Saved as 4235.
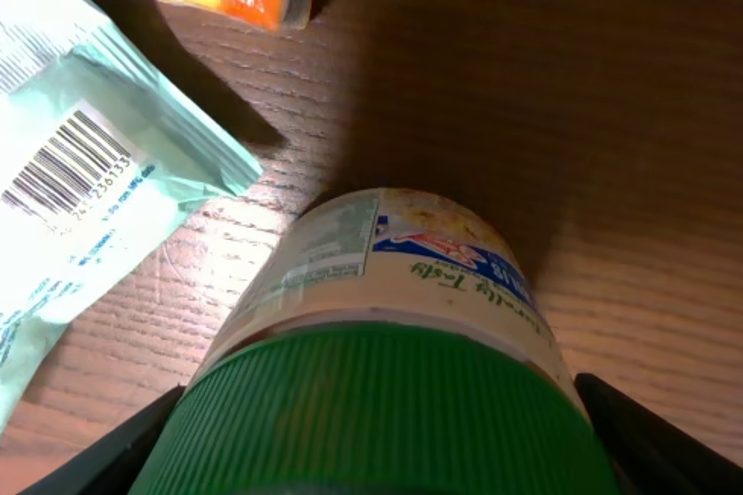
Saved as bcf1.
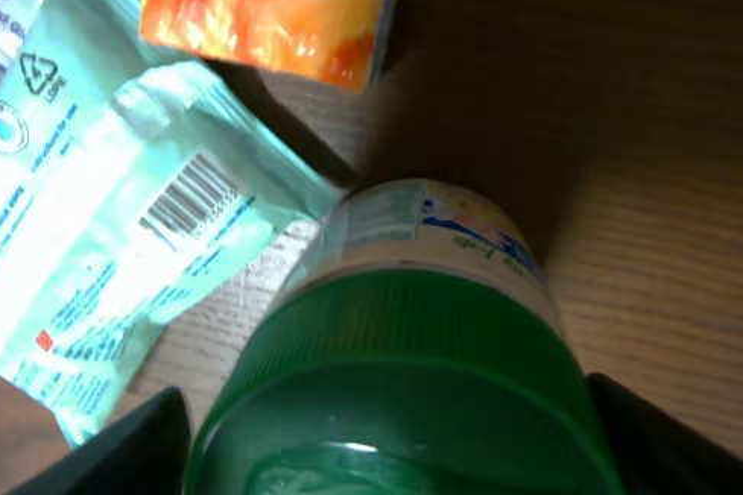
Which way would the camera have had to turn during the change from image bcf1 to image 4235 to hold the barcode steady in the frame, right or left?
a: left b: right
a
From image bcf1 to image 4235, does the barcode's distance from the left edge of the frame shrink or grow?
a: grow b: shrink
b
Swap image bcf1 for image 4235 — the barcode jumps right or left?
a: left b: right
a
